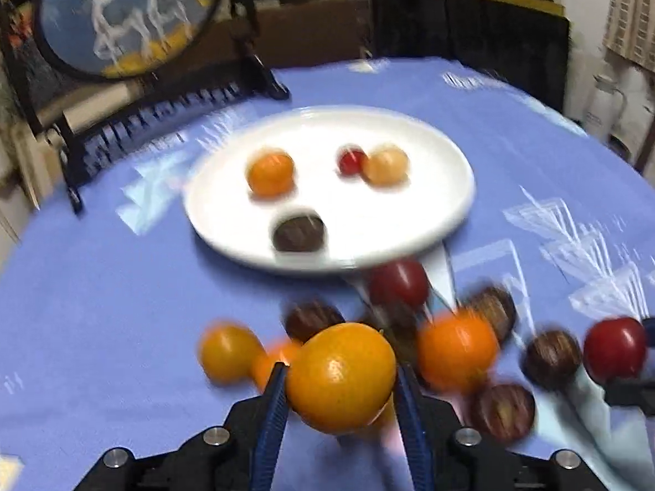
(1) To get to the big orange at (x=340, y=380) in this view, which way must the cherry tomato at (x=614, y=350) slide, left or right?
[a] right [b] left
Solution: [b] left
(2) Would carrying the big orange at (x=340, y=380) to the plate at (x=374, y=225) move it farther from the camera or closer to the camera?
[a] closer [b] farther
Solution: [b] farther
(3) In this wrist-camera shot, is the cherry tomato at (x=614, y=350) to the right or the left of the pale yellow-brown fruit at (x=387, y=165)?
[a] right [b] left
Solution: [a] right
